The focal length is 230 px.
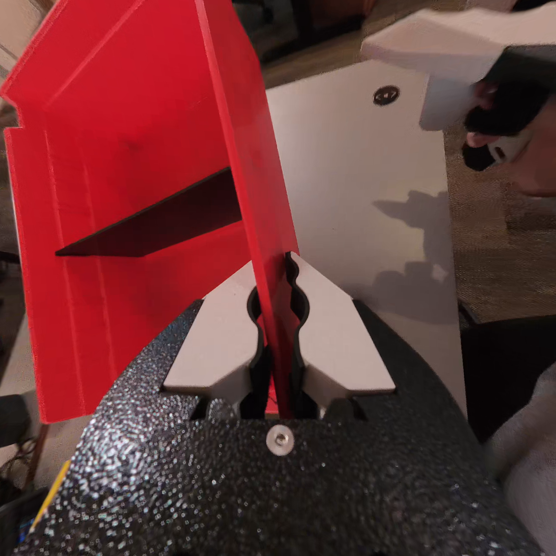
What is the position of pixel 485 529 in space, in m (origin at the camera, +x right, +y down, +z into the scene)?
(0.035, 0.042, 0.039)

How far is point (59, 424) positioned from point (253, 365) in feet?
1.683

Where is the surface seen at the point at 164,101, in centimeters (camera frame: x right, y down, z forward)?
(-10.7, -16.6, 22.0)

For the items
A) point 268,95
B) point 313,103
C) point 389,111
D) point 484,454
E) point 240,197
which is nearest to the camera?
point 240,197

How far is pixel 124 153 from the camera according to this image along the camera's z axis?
10.20 inches

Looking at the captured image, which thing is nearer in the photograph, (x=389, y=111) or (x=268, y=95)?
(x=389, y=111)

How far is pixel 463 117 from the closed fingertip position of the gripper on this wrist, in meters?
0.152

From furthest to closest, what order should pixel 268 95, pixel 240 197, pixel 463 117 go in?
pixel 268 95 > pixel 463 117 > pixel 240 197

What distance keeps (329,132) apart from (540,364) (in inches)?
16.16

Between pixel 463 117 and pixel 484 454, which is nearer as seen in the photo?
pixel 463 117

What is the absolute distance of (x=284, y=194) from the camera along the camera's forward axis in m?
0.179

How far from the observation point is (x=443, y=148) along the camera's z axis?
0.283 m

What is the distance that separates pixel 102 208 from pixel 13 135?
0.254 feet

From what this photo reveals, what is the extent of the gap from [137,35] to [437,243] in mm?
328

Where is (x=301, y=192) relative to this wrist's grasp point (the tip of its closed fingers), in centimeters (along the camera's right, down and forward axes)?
(3.4, -10.8, 18.3)

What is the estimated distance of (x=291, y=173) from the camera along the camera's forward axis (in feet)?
1.147

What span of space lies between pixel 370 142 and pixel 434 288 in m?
0.211

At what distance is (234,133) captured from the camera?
0.340ft

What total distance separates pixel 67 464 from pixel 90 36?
1.654ft

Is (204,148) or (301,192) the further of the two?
(301,192)

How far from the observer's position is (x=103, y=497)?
0.137 ft

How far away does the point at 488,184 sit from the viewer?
2.784 ft

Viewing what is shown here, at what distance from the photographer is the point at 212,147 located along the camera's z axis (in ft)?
0.712

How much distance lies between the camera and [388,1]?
1.219m

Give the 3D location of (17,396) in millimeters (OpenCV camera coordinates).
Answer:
(-470, 213, 421)

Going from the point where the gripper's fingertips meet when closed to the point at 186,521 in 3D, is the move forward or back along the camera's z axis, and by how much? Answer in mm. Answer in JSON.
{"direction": "back", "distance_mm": 113}

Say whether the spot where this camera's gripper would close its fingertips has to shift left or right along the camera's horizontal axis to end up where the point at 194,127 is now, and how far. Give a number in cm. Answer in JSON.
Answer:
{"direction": "left", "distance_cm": 8.1}
